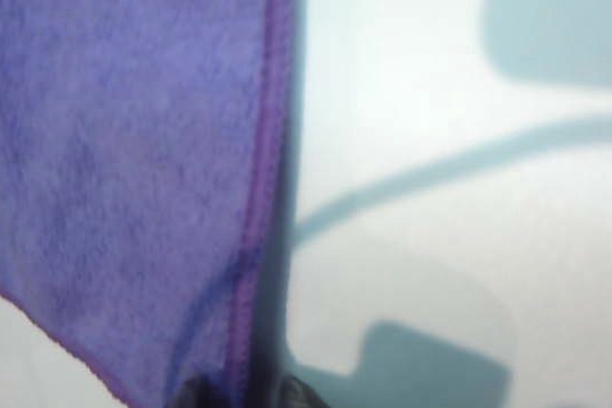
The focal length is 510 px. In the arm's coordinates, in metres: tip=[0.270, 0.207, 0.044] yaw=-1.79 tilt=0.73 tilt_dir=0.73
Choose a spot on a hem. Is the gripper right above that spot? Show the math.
Hem: at (263, 136)
Spot straight below the gripper: (286, 353)
Offset right in the image: about -0.001 m
Offset up in the image: about 0.045 m
Image right, in the arm's axes = (cos(yaw), sin(yaw)) = (cos(-1.79), sin(-1.79)) = (-0.217, -0.976)
Image up, in the arm's axes = (-sin(yaw), cos(yaw)) = (0.976, -0.217)
Move = offset right * image right + offset up * image up = -0.001 * (-0.217, -0.976) + 0.045 * (0.976, -0.217) = (0.044, -0.009) m
New position = tip + move = (0.270, 0.207) + (0.044, -0.009) = (0.314, 0.198) m
Length of the move = sqrt(0.044^2 + (-0.009)^2) = 0.045 m
Lined up (within 0.02 m)? 0.045 >= 0.02, so no
